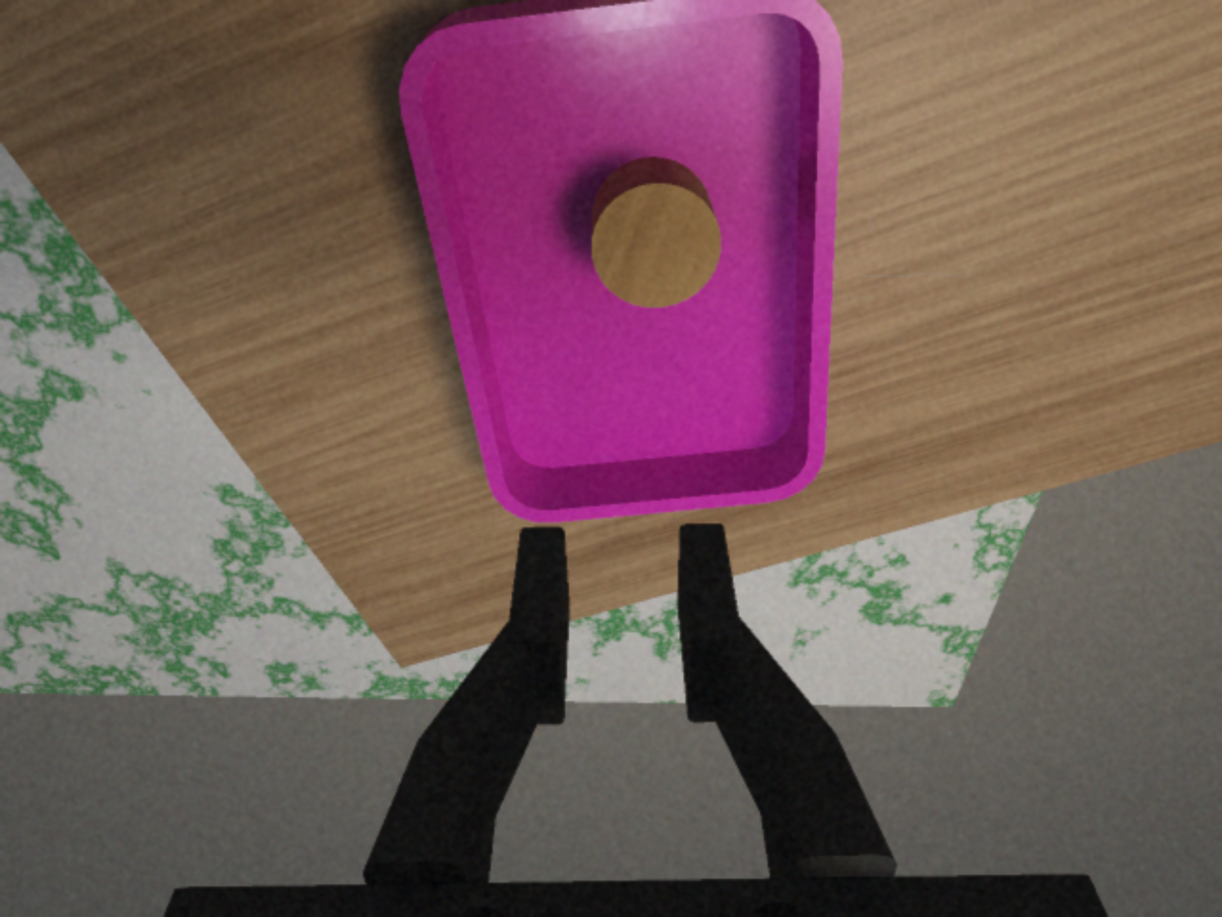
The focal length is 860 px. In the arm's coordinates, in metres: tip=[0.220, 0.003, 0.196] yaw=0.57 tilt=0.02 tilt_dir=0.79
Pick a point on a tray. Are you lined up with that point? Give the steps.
Tray: at (535, 295)
Spot straight below the gripper: (608, 228)
Offset right in the image: about -0.031 m
Offset up in the image: about -0.039 m
Image right, in the arm's axes = (cos(yaw), sin(yaw)) = (cos(0.57), sin(0.57)) = (0.842, 0.540)
Image up, in the arm's axes = (-sin(yaw), cos(yaw)) = (-0.540, 0.842)
Move = offset right * image right + offset up * image up = -0.031 * (0.842, 0.540) + (-0.039) * (-0.540, 0.842) = (-0.005, -0.050) m
Target = tip + move = (0.220, 0.003) + (-0.005, -0.050) = (0.215, -0.047) m
Distance to move = sqrt((-0.005)^2 + (-0.050)^2) = 0.050 m
Lined up (within 0.02 m)? 0.050 >= 0.02, so no
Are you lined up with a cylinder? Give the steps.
Cylinder: at (653, 234)
Spot straight below the gripper: (608, 228)
Offset right in the image: about 0.016 m
Offset up in the image: about -0.002 m
Image right, in the arm's axes = (cos(yaw), sin(yaw)) = (cos(0.57), sin(0.57)) = (0.842, 0.540)
Image up, in the arm's axes = (-sin(yaw), cos(yaw)) = (-0.540, 0.842)
Move = offset right * image right + offset up * image up = 0.016 * (0.842, 0.540) + (-0.002) * (-0.540, 0.842) = (0.015, 0.007) m
Target = tip + move = (0.220, 0.003) + (0.015, 0.007) = (0.235, 0.010) m
Distance to move = sqrt(0.015^2 + 0.007^2) = 0.017 m
Lined up (within 0.02 m)? 0.017 < 0.02, so yes
